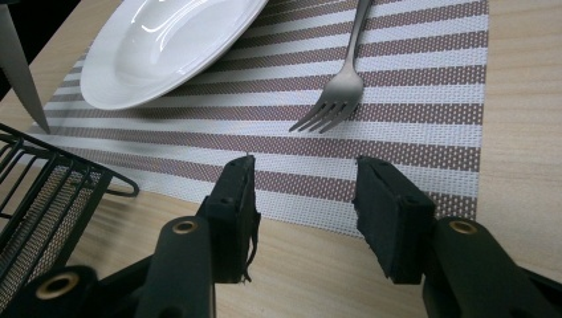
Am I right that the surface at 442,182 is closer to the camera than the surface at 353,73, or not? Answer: Yes.
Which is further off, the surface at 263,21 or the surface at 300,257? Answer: The surface at 263,21.
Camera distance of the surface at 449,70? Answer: Around 0.143 meters.
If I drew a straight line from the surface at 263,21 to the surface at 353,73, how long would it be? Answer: Around 0.110 meters.
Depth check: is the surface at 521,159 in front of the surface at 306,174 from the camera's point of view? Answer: Yes.
